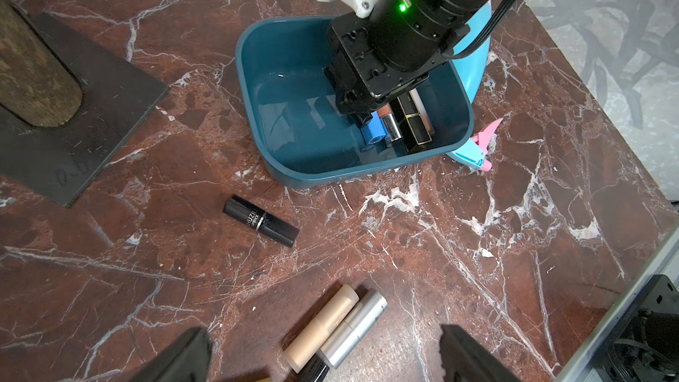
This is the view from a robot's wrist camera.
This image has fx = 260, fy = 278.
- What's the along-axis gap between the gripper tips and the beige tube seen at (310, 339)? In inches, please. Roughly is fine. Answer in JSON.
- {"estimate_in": 3}
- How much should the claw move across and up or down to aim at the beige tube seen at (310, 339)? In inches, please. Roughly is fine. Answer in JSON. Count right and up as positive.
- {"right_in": 0, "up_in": -5}
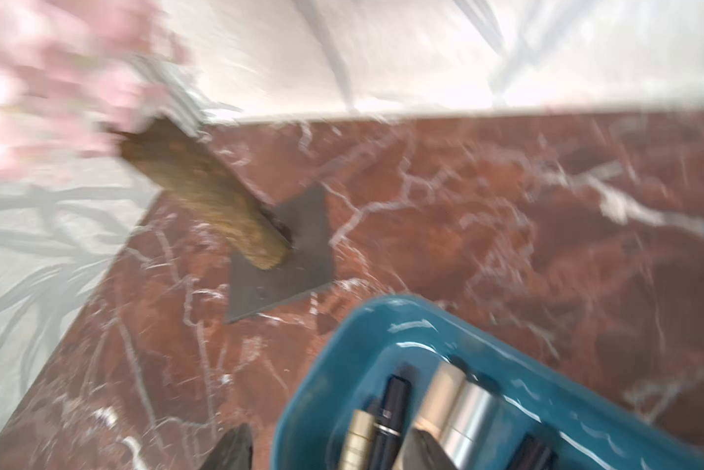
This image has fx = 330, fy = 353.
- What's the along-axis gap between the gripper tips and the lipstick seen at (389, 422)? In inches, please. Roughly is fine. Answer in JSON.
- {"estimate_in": 4}
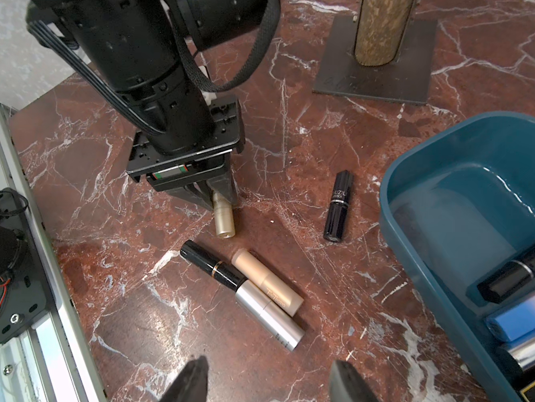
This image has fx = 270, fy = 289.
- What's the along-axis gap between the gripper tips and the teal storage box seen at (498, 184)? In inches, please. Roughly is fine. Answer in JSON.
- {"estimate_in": 8}
